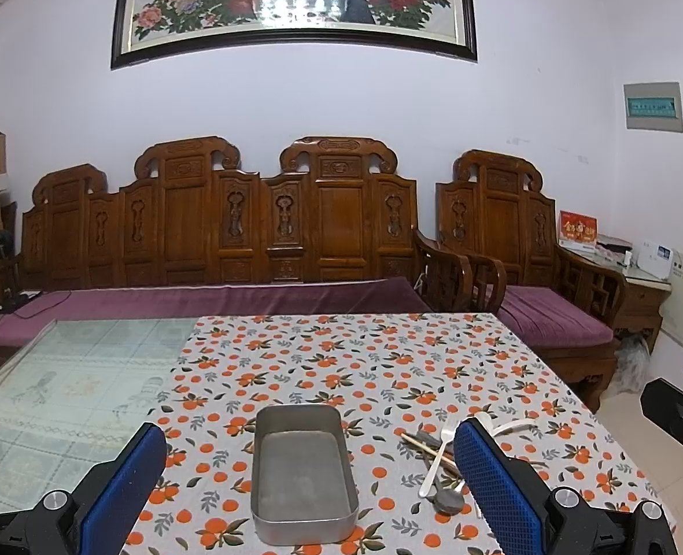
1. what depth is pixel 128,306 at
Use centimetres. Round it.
~125 cm
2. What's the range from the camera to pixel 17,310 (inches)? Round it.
~45 in
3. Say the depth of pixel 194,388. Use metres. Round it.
~0.60 m
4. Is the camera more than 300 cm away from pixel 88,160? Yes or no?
no
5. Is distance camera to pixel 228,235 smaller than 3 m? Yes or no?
yes
